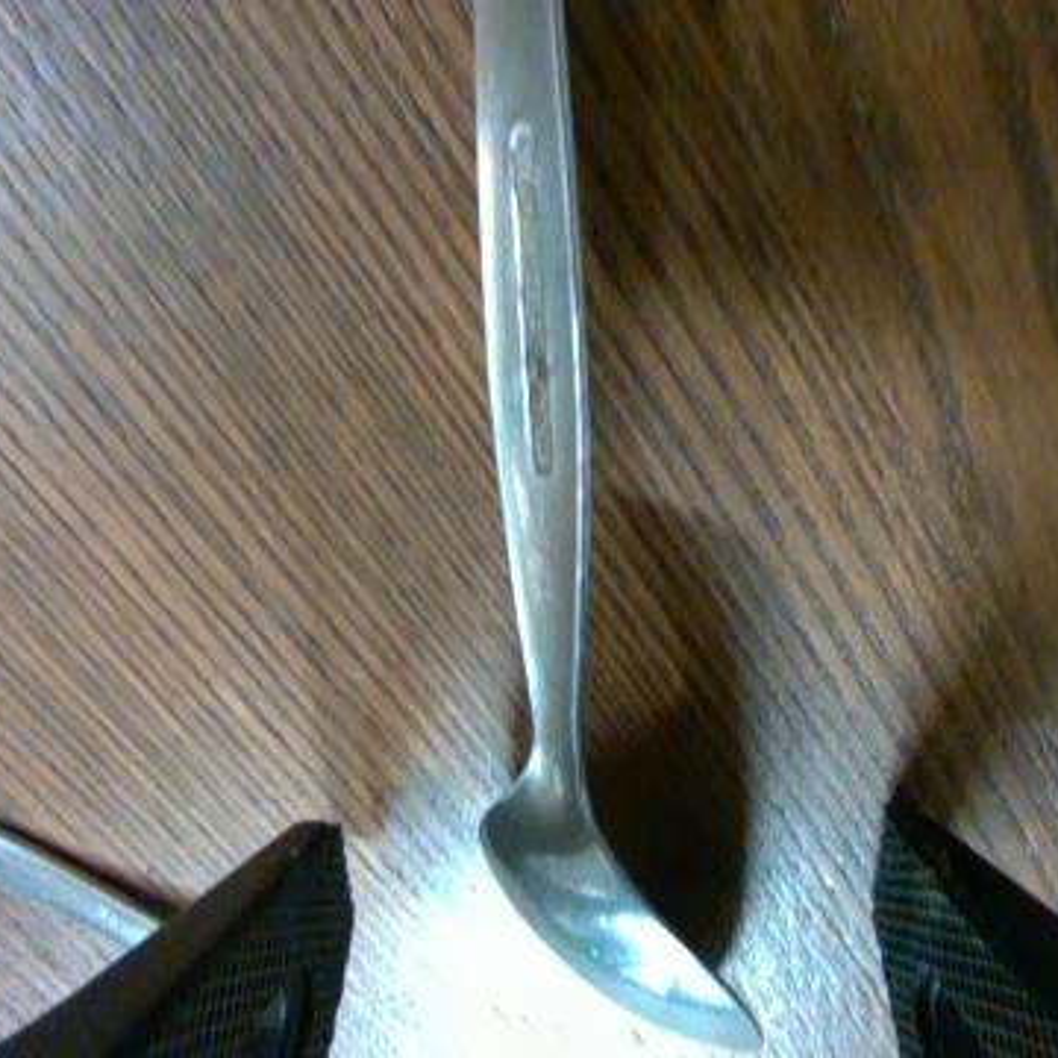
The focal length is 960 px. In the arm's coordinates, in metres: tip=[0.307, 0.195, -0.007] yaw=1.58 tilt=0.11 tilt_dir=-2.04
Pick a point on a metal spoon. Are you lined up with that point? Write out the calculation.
Metal spoon: pixel (568, 886)
Spot straight below the gripper: (612, 847)
Offset right in the picture ≈ -0.005 m
Offset up in the picture ≈ -0.006 m
Picture right, in the arm's axes = (cos(yaw), sin(yaw)) = (cos(1.58), sin(1.58)) = (-0.009, 1.000)
Picture up, in the arm's axes = (-sin(yaw), cos(yaw)) = (-1.000, -0.009)
Move = offset right × picture right + offset up × picture up = -0.005 × (-0.009, 1.000) + (-0.006) × (-1.000, -0.009) = (0.006, -0.005) m
Target = tip + move = (0.307, 0.195) + (0.006, -0.005) = (0.313, 0.190) m
Distance to move = √(0.006² + (-0.005)²) = 0.008 m
Lined up (within 0.02 m)? 0.008 < 0.02, so yes
